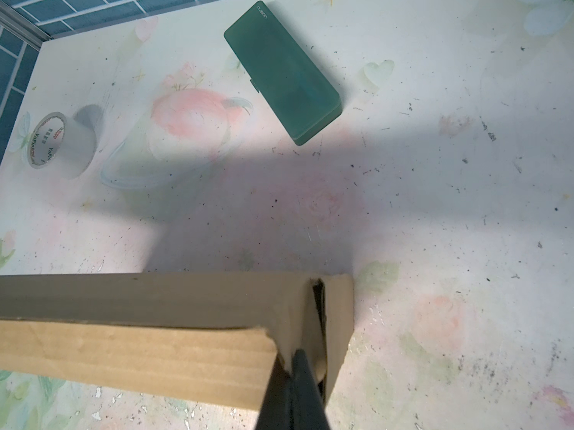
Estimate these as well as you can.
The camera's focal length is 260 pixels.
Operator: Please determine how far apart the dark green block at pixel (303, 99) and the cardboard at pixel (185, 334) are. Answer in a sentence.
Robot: The direct distance between the dark green block at pixel (303, 99) and the cardboard at pixel (185, 334) works out to 27 cm.
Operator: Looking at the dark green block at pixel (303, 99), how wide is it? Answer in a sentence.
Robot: Side to side, the width of the dark green block at pixel (303, 99) is about 7 cm.
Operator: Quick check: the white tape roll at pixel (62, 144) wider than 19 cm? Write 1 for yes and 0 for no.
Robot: 0
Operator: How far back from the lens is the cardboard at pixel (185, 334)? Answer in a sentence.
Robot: In this image, the depth of the cardboard at pixel (185, 334) is roughly 9 cm.
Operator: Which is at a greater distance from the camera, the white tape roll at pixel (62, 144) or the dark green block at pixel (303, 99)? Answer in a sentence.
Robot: Of the white tape roll at pixel (62, 144) and the dark green block at pixel (303, 99), the more remote from the camera is the white tape roll.
